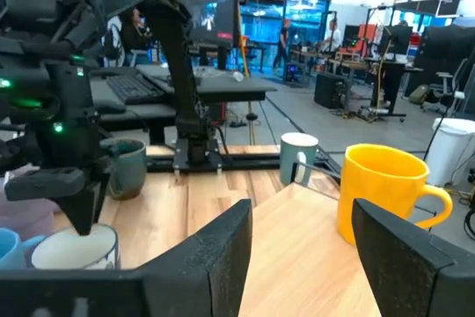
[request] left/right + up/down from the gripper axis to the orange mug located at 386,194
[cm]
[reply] It's 9.6cm right and 7.5cm down.
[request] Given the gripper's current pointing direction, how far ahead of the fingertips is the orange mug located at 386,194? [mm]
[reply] Estimated 157mm.
